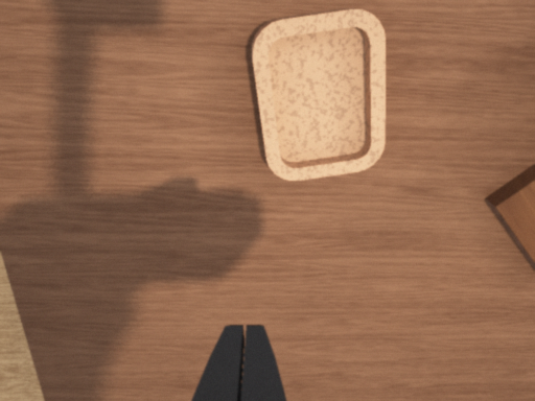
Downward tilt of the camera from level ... 63°
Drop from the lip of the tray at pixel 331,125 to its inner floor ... 1.1 cm
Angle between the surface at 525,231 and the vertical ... 90°
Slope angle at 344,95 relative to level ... 0°
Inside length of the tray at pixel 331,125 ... 7.7 cm
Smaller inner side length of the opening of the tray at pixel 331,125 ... 5.7 cm
